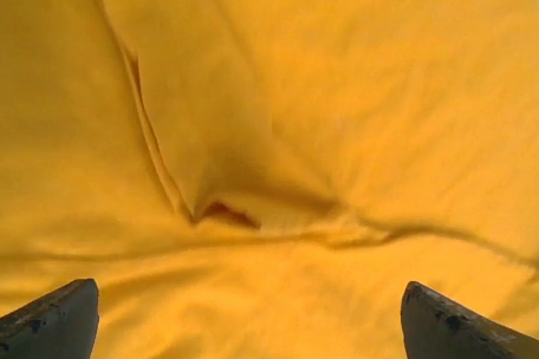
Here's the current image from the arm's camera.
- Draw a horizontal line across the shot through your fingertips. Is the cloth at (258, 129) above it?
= yes
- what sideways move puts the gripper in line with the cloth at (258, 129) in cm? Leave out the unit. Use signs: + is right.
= 0.5
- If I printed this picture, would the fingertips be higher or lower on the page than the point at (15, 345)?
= higher
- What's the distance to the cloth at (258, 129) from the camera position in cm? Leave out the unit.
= 20.9
